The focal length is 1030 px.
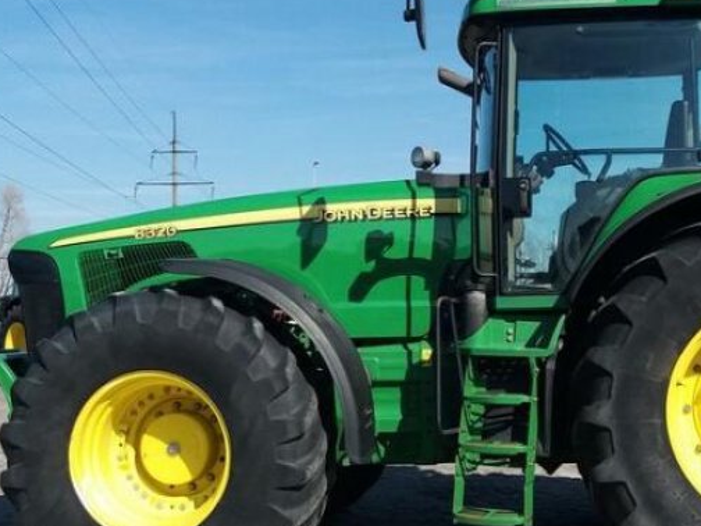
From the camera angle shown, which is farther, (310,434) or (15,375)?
(15,375)

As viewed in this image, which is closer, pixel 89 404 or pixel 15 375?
pixel 89 404

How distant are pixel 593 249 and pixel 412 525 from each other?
2.22 metres

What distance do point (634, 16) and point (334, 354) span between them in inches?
81.7

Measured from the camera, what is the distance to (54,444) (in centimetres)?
465

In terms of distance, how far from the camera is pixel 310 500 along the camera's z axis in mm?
4382

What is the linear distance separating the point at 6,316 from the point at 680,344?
1456 cm

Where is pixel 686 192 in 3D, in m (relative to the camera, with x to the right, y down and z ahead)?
(1.39, -0.29, 4.15)

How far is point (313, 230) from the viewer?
5.25 metres

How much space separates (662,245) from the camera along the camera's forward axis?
4315 millimetres

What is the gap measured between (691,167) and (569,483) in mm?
3016

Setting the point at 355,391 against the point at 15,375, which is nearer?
the point at 355,391

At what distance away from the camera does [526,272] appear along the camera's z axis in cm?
476

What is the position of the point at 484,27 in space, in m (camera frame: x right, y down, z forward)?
(0.64, -1.12, 4.87)

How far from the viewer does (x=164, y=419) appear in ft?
15.7

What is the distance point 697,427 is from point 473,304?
3.69ft

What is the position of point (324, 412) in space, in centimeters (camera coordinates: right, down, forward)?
(-11, 69, 480)

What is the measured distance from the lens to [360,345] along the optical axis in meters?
5.15

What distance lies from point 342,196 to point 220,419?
135 cm

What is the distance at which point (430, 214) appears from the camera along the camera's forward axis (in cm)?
513

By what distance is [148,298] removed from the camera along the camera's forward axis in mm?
4686
